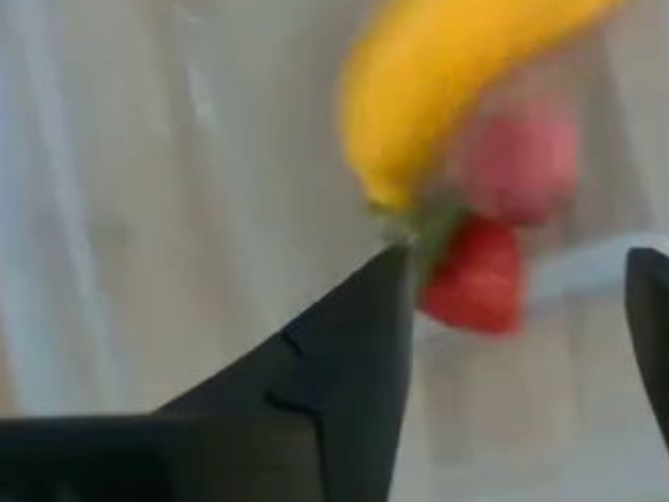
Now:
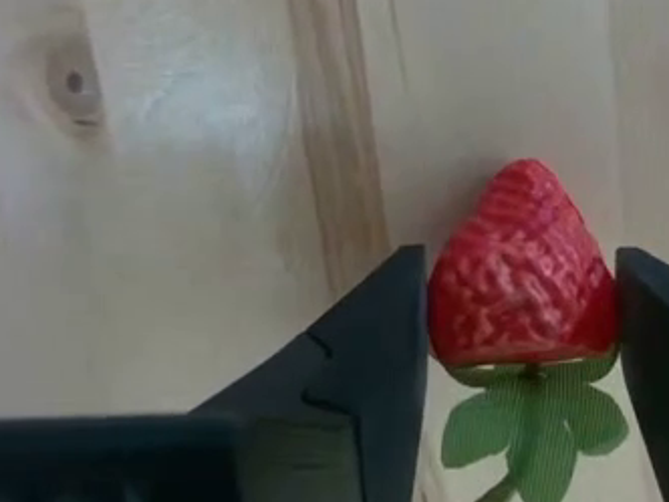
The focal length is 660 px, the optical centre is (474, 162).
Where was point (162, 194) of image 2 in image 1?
out of view
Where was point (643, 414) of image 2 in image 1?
on the gripper
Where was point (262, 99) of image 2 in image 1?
out of view
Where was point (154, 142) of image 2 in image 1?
out of view
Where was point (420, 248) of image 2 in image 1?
on the gripper
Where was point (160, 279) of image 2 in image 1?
out of view
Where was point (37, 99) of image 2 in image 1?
out of view
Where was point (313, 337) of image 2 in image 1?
on the gripper
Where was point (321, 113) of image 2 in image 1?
out of view
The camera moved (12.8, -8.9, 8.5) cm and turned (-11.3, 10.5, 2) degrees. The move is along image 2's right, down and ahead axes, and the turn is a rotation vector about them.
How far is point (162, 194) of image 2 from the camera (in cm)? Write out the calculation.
In image 1: out of view, so can't triangulate
Estimated depth ≈ 11.1 cm
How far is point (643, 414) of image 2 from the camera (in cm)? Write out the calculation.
In image 1: it moves with the camera, so can't triangulate
Estimated depth ≈ 9.3 cm
